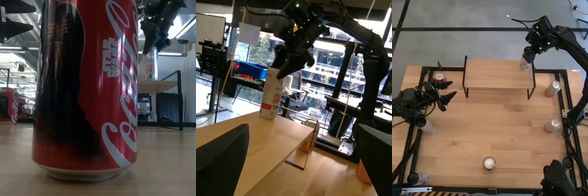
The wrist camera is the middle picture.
- My fingers vs the can at <271, 94>: how far apart, left to right? (Unit: centimetres)
- left 5.2 centimeters
- Question for the scene: gripper goes 50 centimeters ahead in its facing direction — is the can at <271, 94> still beyond it? Write 1 for yes and 0 for no.
- 0
